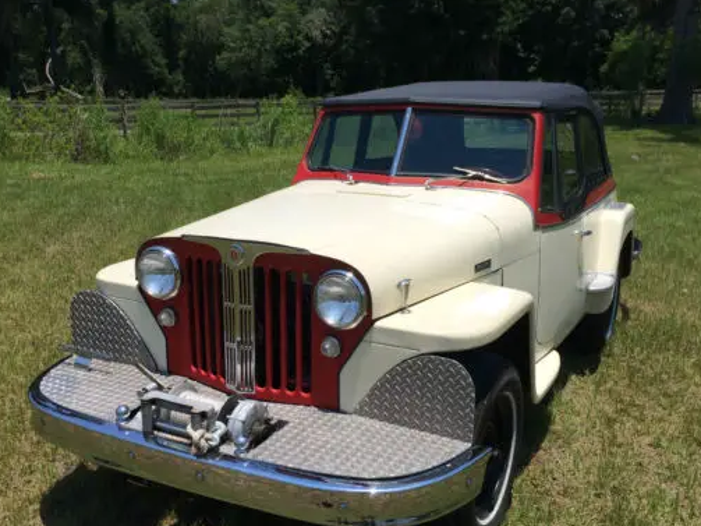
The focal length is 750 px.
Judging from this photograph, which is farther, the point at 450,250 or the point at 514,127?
the point at 514,127

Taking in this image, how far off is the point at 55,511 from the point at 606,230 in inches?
140

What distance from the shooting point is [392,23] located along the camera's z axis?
3915 cm

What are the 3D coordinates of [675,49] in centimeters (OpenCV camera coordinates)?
(982, -645, 2296)

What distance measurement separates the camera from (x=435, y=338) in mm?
2683

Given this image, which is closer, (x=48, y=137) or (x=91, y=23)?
(x=48, y=137)

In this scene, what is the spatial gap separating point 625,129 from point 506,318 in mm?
22503

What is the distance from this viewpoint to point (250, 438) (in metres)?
2.57

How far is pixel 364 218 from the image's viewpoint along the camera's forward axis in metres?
3.33

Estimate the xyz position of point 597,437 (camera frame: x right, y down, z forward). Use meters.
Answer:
(1.31, 0.92, 3.98)

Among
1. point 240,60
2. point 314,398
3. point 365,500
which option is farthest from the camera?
point 240,60

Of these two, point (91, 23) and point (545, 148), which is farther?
point (91, 23)

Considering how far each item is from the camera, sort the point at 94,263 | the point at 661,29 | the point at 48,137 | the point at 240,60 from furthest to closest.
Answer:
the point at 240,60 > the point at 661,29 > the point at 48,137 > the point at 94,263

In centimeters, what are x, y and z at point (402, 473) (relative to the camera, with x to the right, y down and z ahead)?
(17, 69, 242)

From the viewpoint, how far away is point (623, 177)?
13.2 metres

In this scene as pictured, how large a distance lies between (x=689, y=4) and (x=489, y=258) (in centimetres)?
2318

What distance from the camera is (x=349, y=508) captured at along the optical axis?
236 cm

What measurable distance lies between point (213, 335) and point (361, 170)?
148cm

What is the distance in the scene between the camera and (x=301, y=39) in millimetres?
50049

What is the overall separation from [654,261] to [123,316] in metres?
5.77

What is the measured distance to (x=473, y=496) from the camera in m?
2.55

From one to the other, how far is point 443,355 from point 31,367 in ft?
9.89

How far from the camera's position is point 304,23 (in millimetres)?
50291
